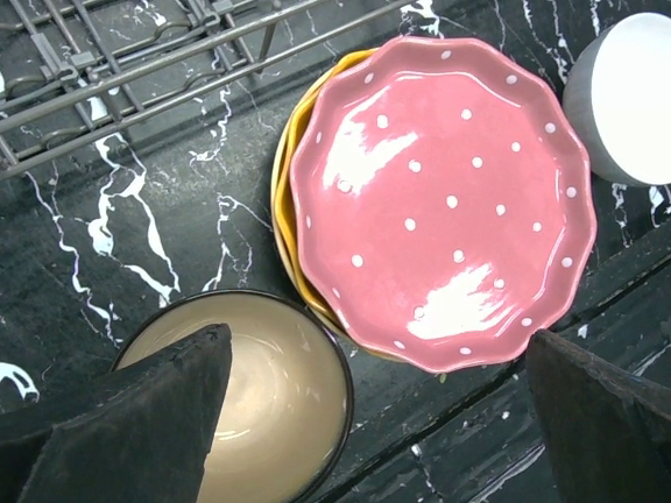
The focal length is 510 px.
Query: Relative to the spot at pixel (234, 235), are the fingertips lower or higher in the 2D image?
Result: lower
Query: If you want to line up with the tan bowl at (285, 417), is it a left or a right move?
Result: left
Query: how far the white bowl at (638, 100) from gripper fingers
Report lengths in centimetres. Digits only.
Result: 29.6
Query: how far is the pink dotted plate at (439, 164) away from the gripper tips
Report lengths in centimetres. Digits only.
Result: 18.2
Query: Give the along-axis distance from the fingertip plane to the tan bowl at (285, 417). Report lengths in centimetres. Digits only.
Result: 4.4
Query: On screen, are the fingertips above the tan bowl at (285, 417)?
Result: yes
